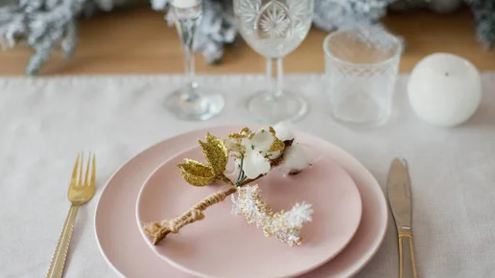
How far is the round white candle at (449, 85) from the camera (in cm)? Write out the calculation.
Opposite edges: (407, 90), (482, 90)
Physical size ≈ 11.3 cm
Size in the image = 482 − 407 = 75 px
Focal length ≈ 640 px
Distance from the camera = focal length × physical size / size in the image = 640 × 11.3 / 75 = 96.4 cm
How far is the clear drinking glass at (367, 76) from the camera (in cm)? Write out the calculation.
Opposite edges: (362, 26), (362, 127)
Physical size ≈ 16.0 cm
Size in the image = 127 − 26 = 101 px
Distance from the camera = focal length × physical size / size in the image = 640 × 16.0 / 101 = 101.4 cm
